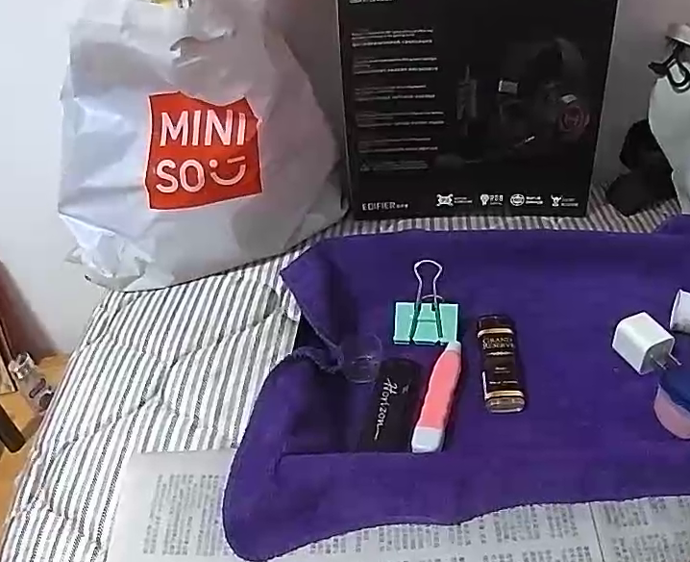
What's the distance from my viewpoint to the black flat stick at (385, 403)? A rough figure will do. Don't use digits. Thirty-three centimetres.
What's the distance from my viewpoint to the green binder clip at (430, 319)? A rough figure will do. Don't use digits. Thirty-eight centimetres.
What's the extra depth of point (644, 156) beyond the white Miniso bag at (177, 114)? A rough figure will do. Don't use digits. Twelve centimetres.
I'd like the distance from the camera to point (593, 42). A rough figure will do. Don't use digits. Forty-one centimetres.
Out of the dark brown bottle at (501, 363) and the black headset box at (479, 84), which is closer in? The dark brown bottle.
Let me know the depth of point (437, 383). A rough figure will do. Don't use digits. Thirty-four centimetres.
